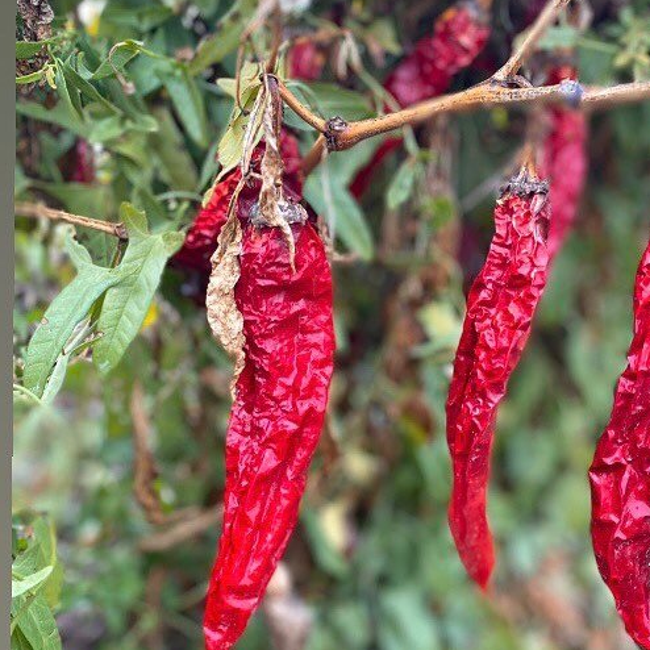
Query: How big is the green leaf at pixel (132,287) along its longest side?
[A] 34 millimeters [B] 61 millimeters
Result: [A] 34 millimeters
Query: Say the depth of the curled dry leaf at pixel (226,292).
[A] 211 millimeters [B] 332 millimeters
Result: [B] 332 millimeters
